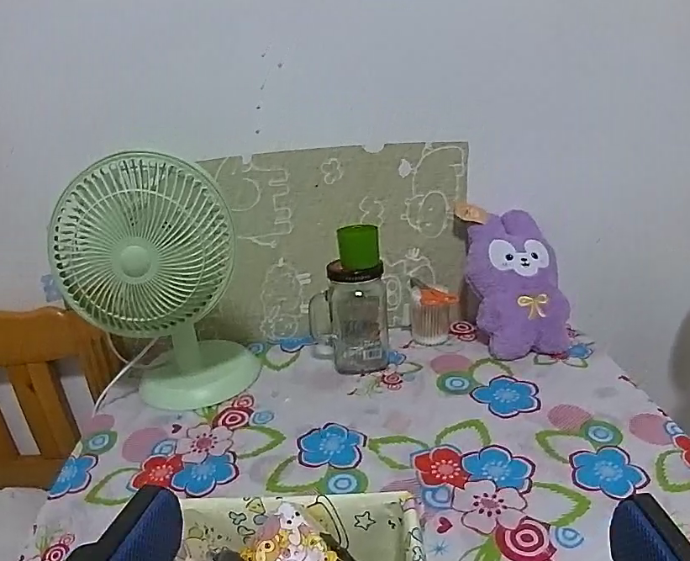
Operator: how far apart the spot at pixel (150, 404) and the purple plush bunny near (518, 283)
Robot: The spot at pixel (150, 404) and the purple plush bunny near (518, 283) sit about 52.0 cm from each other.
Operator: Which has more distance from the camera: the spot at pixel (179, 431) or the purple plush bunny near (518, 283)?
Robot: Of the purple plush bunny near (518, 283) and the spot at pixel (179, 431), the one with the larger depth is the purple plush bunny near (518, 283).
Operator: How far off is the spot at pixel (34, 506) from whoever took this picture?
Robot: The distance between the lens and the spot at pixel (34, 506) is 54.6 cm.
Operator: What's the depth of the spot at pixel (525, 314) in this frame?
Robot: The estimated depth of the spot at pixel (525, 314) from the camera is 66.0 cm.
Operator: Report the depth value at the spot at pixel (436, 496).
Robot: In this image, the depth of the spot at pixel (436, 496) is roughly 43.5 cm.
